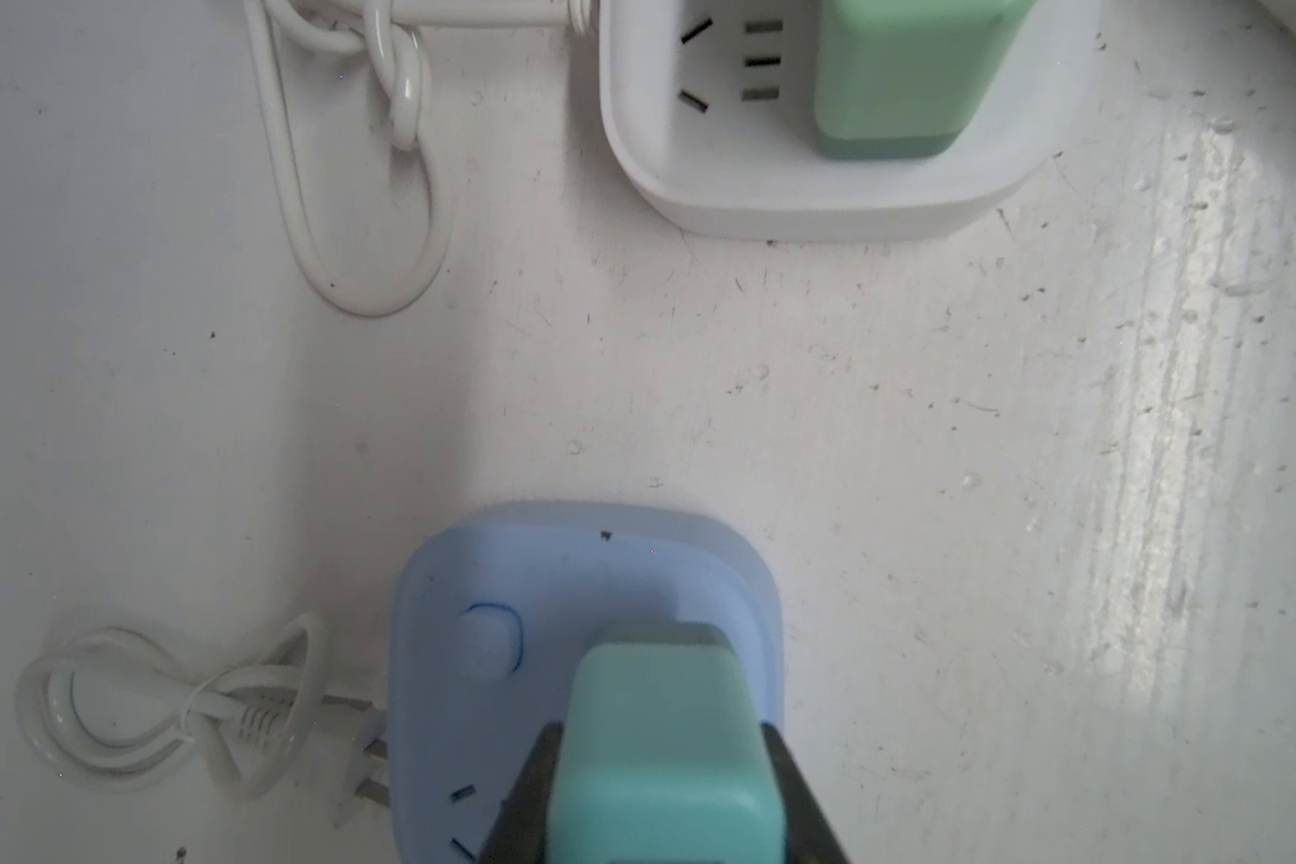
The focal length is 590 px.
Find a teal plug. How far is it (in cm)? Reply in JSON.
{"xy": [663, 800], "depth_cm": 6.6}
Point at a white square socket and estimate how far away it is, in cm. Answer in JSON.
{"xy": [823, 210], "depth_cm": 12.0}
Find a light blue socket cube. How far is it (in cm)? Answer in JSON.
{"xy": [551, 590], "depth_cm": 13.7}
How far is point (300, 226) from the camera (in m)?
0.183
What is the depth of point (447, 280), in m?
0.173
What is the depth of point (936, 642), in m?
0.145
